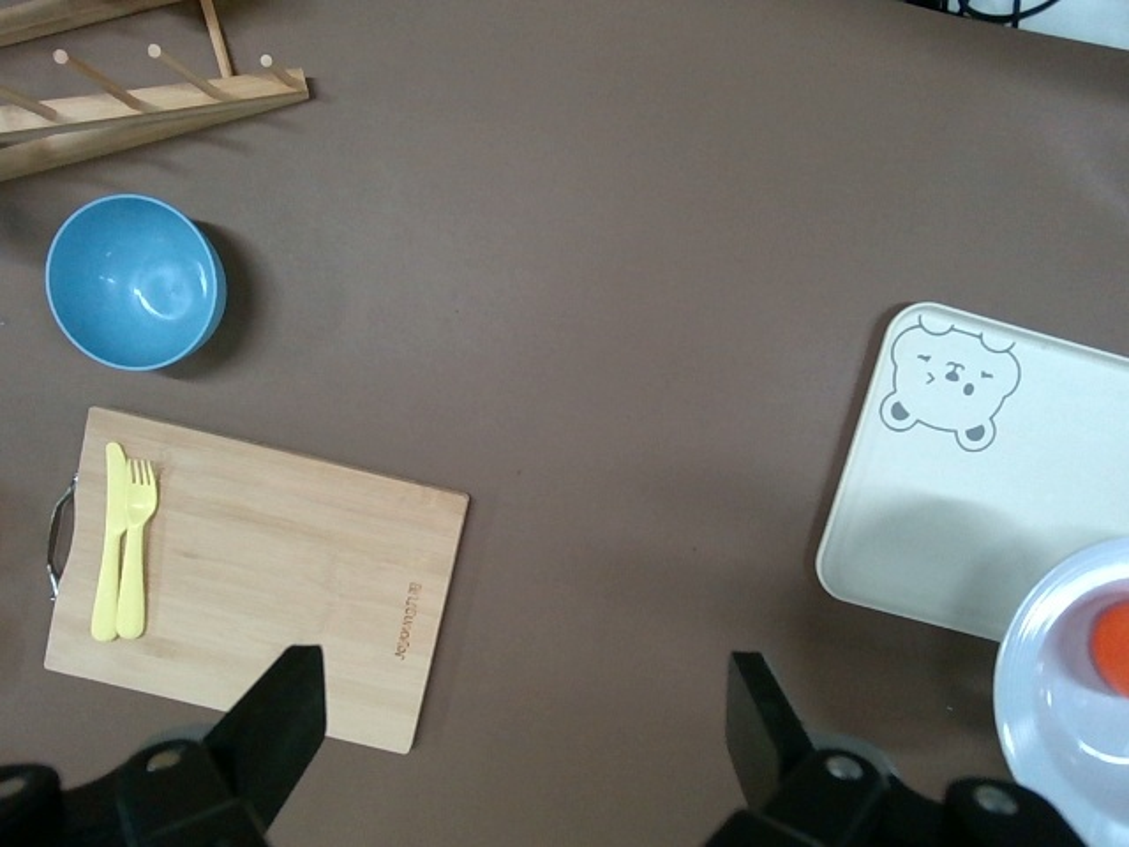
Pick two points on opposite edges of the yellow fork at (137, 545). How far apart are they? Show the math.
True span ≈ 15.6 cm
Opposite edges: (131, 638), (144, 460)
Span in the image = √((144 - 131)² + (638 - 460)²) = 178 px
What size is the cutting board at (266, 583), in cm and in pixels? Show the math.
True span ≈ 32.4 cm
Opposite edges: (75, 538), (439, 625)
Span in the image = √((439 - 75)² + (625 - 538)²) = 374 px
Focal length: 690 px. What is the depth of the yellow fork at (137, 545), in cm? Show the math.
Depth = focal length × true span / span in the image = 690 × 15.6 / 178 = 60.5 cm
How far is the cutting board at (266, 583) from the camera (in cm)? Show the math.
Depth = focal length × true span / span in the image = 690 × 32.4 / 374 = 59.8 cm
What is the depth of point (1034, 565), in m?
0.596
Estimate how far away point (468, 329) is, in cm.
58.4
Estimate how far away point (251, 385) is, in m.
0.586
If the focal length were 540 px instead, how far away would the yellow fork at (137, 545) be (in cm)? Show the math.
Depth = focal length × true span / span in the image = 540 × 15.6 / 178 = 47.3 cm
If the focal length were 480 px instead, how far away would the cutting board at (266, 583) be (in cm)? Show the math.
Depth = focal length × true span / span in the image = 480 × 32.4 / 374 = 41.6 cm
